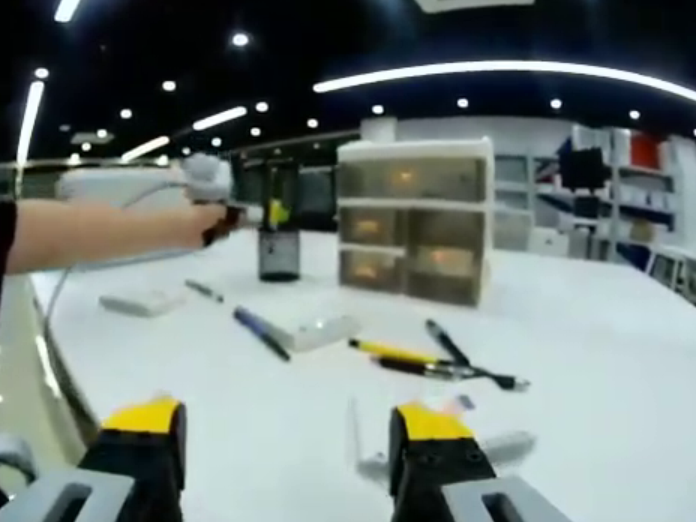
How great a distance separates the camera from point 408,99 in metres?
4.863

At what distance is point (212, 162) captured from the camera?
42.7 centimetres

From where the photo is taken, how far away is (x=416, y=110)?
16.671 feet

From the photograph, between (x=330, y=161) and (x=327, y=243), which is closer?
(x=327, y=243)

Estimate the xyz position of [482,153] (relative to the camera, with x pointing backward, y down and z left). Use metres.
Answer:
(-0.376, -0.137, -0.181)

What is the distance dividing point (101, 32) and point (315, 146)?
13.492 feet

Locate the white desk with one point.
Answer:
(602,384)

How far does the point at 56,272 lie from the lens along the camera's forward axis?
0.536 m

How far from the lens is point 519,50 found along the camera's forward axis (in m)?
2.617

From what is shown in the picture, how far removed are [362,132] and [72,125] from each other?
5334mm

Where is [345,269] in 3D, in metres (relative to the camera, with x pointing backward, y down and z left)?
(-0.503, 0.013, 0.004)

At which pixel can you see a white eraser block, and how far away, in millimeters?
(320,327), 318 millimeters

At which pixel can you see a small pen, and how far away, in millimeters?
(204, 290), 469 millimeters

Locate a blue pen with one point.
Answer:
(261, 332)

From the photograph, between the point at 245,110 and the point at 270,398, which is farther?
the point at 245,110

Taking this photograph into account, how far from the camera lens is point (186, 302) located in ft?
1.374

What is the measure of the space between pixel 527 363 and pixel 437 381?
105mm

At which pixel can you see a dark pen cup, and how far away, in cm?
[279, 242], 54.4 cm

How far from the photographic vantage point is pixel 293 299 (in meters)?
0.417

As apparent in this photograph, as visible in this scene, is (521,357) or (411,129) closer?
(521,357)

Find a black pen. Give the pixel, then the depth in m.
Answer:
(452, 344), 0.299 m

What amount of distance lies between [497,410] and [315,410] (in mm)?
131

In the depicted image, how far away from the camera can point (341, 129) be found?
5.380m
